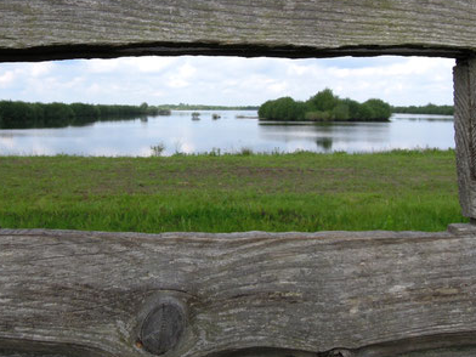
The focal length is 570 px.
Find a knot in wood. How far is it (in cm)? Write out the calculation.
Location: (163, 326)
Edges: (149, 352), (176, 300)
Span in pixels = sqrt((176 - 149)**2 + (352 - 300)**2) = 59 px
Actual span ~ 4.0 cm
Depth = focal length * actual span / span in pixels = 570 * 4.0 / 59 = 38.6 cm
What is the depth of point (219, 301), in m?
0.388
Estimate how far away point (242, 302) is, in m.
0.389
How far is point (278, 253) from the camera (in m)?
0.392
